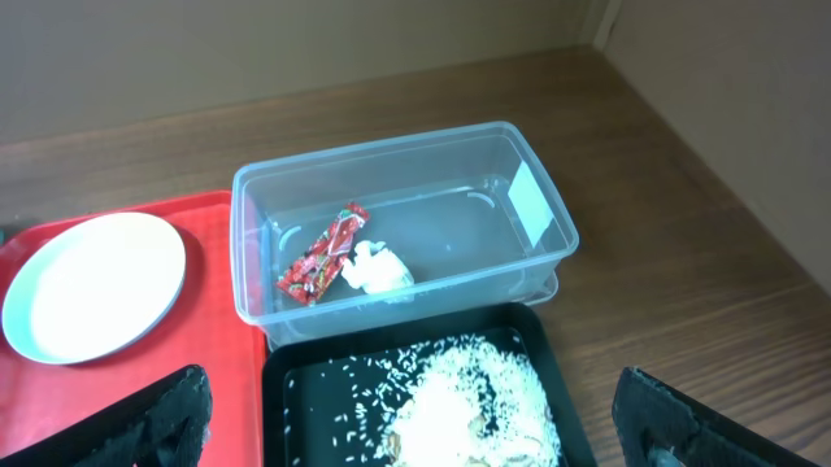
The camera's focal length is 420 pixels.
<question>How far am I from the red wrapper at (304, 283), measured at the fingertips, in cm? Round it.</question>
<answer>38 cm in a straight line.</answer>
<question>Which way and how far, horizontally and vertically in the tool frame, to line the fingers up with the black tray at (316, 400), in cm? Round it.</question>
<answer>Move 9 cm left and 24 cm down.</answer>
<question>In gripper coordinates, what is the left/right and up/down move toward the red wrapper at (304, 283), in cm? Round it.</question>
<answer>Move 12 cm left and 17 cm down.</answer>
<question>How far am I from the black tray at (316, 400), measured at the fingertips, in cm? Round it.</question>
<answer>35 cm in a straight line.</answer>
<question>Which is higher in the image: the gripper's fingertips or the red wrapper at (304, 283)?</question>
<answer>The red wrapper at (304, 283) is higher in the image.</answer>
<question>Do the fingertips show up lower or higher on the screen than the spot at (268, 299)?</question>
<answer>The fingertips are lower in the picture.</answer>
